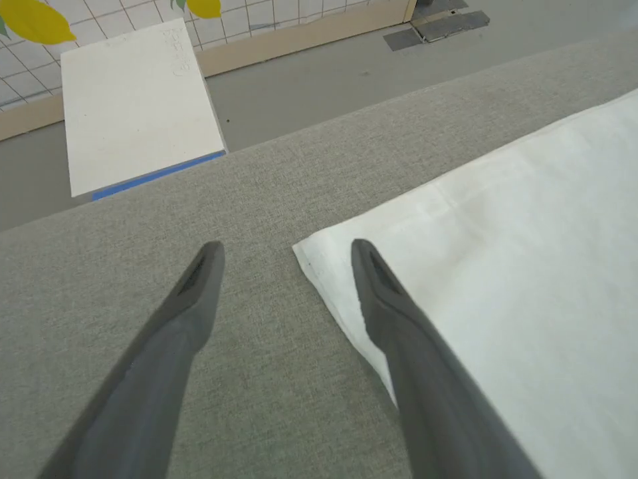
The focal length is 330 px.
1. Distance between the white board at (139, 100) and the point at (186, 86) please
roughly 7.6 cm
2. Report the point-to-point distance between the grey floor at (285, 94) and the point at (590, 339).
roughly 64.2 cm
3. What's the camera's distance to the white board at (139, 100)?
roughly 46.4 cm
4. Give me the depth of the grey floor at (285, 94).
roughly 66.3 cm
